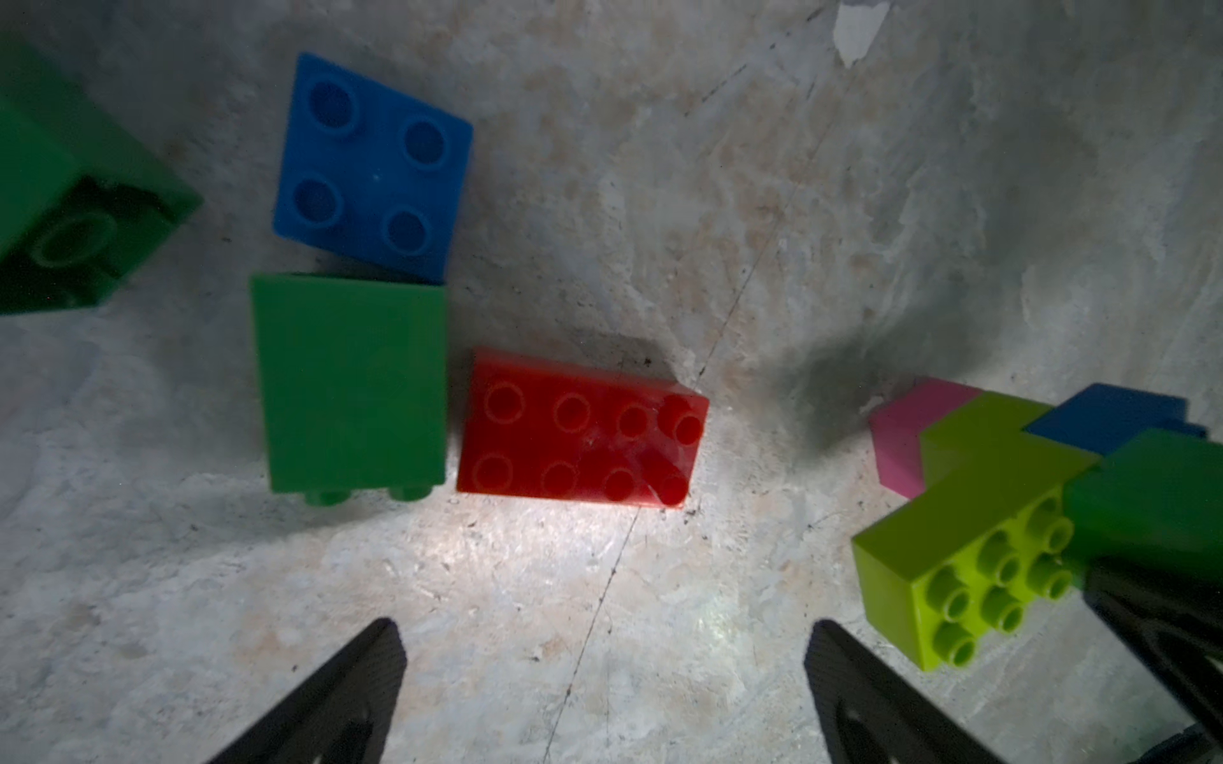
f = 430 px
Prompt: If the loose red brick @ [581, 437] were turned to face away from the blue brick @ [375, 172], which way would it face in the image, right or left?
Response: right

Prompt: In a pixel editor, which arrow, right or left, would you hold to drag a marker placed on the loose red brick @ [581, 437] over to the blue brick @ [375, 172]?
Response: left

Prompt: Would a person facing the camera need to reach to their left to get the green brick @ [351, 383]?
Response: no

